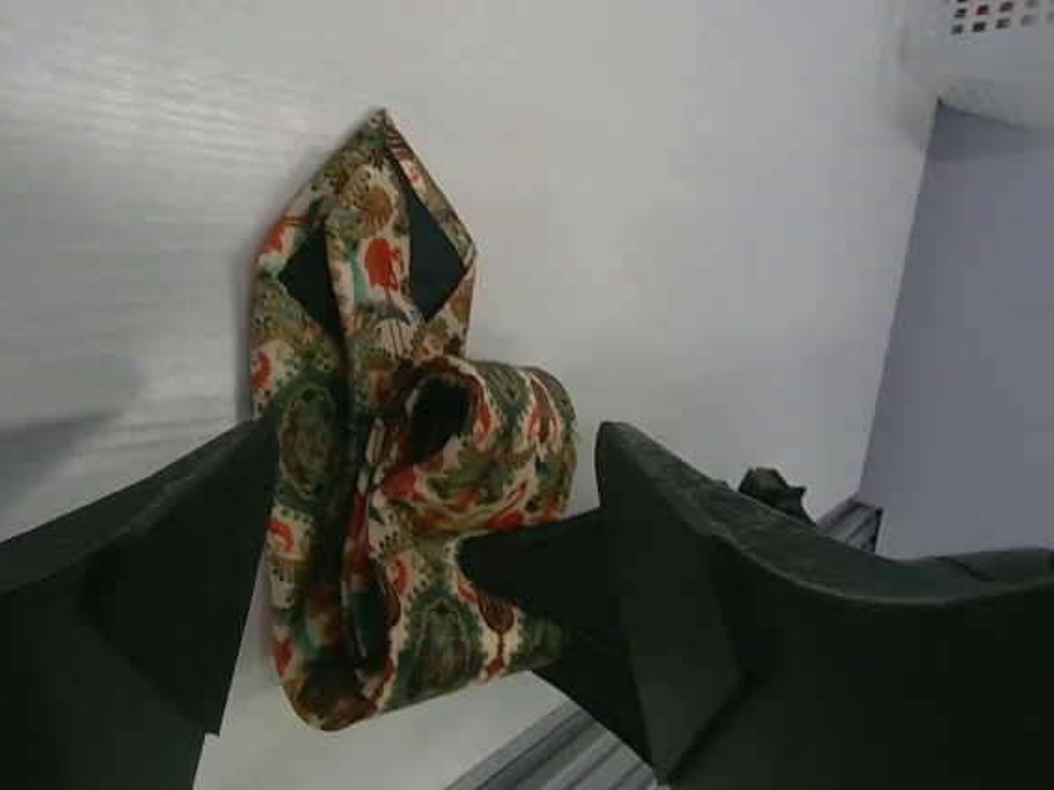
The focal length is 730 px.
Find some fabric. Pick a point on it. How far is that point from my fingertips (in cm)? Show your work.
Where the fingertips would meet: at (434, 432), depth: about 14.9 cm
Fabric: at (418, 449), depth: about 19.4 cm
Forward = object depth - fingertip depth = 19.4 - 14.9 = 4.5 cm
Right of the fingertips: about -0.6 cm
Down from the fingertips: about 1.0 cm
Total distance = sqrt(forward^2 + right^2 + down^2) = sqrt(4.5^2 + (-0.6)^2 + 1.0^2) = 4.6 cm
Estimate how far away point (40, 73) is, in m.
0.13
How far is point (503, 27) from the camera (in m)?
0.22
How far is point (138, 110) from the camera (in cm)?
14.8
